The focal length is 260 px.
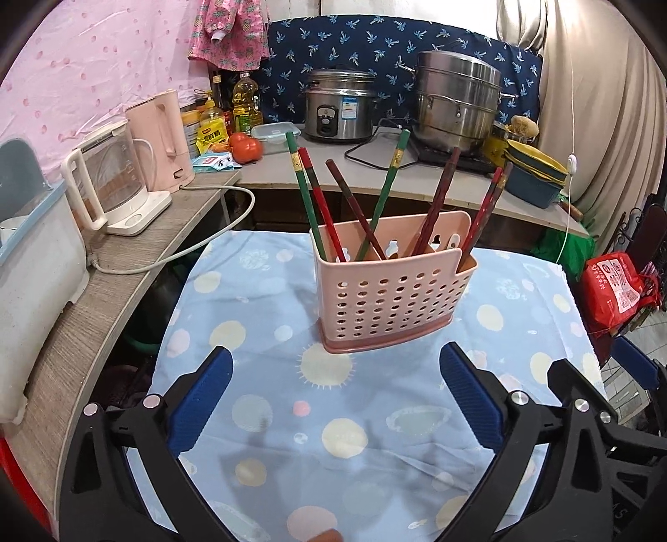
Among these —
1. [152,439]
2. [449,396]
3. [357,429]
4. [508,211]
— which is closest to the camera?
[152,439]

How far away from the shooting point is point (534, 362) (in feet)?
0.896

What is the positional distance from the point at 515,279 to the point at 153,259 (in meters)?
0.638

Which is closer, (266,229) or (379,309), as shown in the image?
(379,309)

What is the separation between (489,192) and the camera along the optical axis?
0.853 ft

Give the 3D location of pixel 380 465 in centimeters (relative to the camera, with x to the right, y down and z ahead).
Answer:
(4.9, 20.2, 20.6)

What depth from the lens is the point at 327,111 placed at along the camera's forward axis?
2.290ft

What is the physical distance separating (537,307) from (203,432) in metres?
0.540

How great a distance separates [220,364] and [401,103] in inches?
46.04

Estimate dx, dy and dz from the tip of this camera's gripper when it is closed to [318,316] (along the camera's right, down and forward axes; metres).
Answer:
(-0.021, 0.028, 0.218)

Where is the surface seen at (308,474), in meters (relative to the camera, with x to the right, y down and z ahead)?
(-0.026, 0.208, 0.199)

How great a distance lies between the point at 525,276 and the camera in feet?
1.319

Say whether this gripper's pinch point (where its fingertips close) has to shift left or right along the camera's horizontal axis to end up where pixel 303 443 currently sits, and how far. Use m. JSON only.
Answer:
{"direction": "left", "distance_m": 0.032}

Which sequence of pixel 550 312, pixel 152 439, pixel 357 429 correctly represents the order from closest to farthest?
pixel 152 439 < pixel 357 429 < pixel 550 312

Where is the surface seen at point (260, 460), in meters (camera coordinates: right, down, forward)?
(-0.077, 0.200, 0.208)

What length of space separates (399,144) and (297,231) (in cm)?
62.7

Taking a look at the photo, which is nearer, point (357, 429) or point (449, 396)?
point (357, 429)

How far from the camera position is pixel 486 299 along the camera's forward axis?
363mm

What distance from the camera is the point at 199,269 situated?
16.11 inches

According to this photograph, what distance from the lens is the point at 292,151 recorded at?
0.213 m

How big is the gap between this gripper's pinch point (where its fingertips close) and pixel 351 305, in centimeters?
12.2

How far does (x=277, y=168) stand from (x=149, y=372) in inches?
23.96

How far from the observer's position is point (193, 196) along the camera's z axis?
488mm

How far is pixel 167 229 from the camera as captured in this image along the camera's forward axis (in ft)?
1.310

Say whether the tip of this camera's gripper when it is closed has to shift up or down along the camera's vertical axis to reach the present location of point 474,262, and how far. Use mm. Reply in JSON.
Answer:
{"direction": "up", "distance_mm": 44}

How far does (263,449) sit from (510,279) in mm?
473

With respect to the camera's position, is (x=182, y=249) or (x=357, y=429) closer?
(x=357, y=429)
